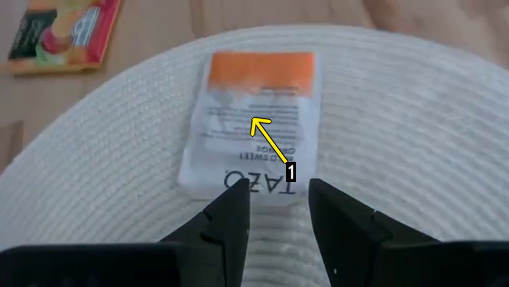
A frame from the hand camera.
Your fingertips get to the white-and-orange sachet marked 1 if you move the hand 0.5 inches left, 0.8 inches up and 1.5 inches forward.
